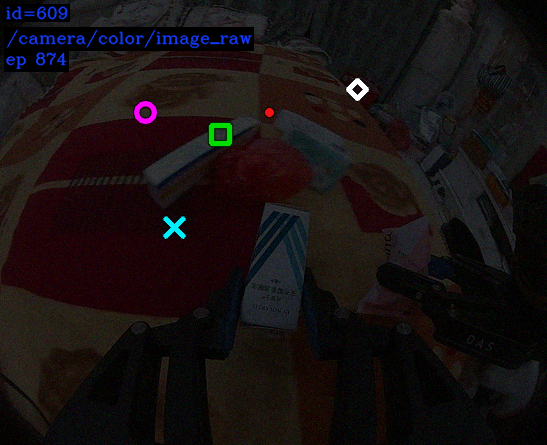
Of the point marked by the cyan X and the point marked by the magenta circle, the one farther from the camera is the point marked by the magenta circle.
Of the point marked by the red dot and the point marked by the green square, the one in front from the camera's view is the point marked by the green square.
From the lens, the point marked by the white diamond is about 161.8 centimeters away.
